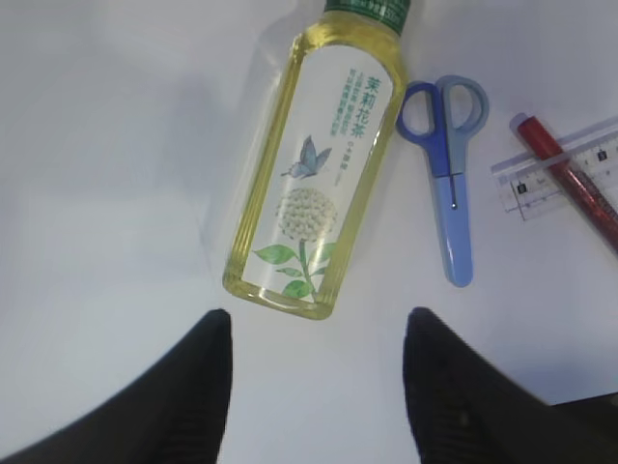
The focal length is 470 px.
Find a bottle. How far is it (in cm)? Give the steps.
Location: (342, 87)
Edges: (267, 131), (379, 166)
Apparent span = sqrt((379 - 267)^2 + (166 - 131)^2) = 117 px
True span ≈ 5.6 cm
Distance from the camera = focal length * true span / apparent span = 470 * 5.6 / 117 = 22.5 cm
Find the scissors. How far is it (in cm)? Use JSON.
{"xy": [445, 142], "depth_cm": 27.6}
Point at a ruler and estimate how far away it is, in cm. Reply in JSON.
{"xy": [528, 192], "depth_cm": 28.6}
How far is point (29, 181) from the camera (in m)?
0.274
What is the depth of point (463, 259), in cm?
28.5
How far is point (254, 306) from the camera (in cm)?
28.9
